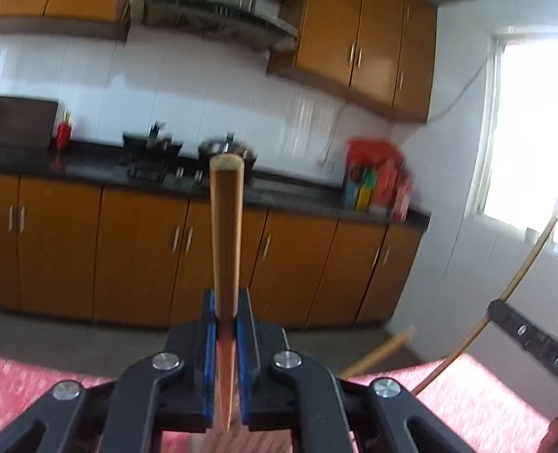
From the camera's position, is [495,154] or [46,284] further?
[495,154]

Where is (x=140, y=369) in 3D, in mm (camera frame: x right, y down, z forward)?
(-31, 34, 65)

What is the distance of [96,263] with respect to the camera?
49.47 inches

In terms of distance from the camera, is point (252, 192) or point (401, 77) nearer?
point (252, 192)

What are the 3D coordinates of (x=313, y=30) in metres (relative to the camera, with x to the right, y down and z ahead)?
(0.232, -1.083, 1.554)

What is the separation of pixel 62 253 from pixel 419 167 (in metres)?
2.266

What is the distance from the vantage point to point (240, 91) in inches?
73.12

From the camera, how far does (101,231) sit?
4.032 feet

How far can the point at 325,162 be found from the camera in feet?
7.375

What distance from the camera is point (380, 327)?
2.244 meters

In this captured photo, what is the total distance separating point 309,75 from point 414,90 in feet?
2.683

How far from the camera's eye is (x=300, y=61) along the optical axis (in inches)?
62.25

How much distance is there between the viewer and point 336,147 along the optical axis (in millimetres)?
2254

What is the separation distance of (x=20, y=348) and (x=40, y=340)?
11.4cm

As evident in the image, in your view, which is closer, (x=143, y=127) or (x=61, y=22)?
(x=61, y=22)

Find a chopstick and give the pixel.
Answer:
(225, 239)

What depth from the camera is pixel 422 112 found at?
2047 mm

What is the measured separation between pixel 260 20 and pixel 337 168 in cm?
122.3
